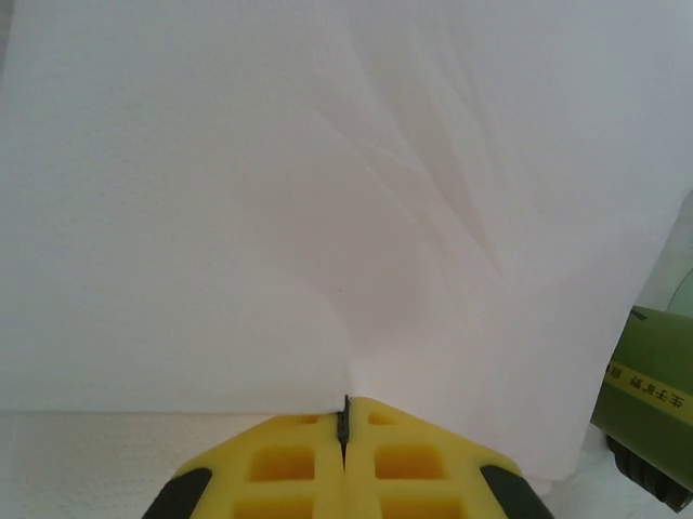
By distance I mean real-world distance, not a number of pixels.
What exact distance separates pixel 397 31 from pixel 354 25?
0.017 meters

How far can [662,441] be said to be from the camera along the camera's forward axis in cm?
18.7

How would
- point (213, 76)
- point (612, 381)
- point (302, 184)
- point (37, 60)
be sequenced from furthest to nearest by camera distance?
point (612, 381) > point (302, 184) > point (213, 76) > point (37, 60)

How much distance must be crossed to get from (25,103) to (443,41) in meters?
0.138

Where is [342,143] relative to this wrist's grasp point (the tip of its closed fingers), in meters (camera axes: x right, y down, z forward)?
(0.000, -0.077, 0.060)

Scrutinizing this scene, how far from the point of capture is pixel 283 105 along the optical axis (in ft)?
0.463

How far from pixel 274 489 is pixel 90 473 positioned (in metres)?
0.118

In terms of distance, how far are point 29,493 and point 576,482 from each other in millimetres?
355

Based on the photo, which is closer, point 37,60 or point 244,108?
point 37,60

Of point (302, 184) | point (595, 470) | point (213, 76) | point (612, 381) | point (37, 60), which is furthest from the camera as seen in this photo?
point (595, 470)

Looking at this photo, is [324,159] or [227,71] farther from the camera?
[324,159]

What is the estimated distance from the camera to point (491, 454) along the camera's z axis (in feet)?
0.214

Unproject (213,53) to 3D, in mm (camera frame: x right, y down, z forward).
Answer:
(-38, -63, 127)

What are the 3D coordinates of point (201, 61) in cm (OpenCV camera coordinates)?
(-4.1, -6.0, 12.6)

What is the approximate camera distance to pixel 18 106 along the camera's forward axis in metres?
0.107

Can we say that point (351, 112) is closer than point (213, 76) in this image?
No

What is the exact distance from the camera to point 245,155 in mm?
138

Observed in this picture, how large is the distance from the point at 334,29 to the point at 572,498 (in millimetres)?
374

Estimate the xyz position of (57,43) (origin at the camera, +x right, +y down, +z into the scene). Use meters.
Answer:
(-0.072, -0.056, 0.108)

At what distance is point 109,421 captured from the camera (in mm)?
139

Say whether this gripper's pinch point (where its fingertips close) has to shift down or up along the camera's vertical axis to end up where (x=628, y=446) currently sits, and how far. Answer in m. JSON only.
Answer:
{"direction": "down", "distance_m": 0.058}

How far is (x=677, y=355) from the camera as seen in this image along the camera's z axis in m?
0.189

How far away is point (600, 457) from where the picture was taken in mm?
336

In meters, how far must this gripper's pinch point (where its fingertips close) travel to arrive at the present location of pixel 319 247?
0.075

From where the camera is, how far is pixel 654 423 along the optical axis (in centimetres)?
18.9

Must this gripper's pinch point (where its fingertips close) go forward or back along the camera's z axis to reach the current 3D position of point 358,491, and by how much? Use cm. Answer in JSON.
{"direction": "back", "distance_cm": 3.6}

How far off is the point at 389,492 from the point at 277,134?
0.116m
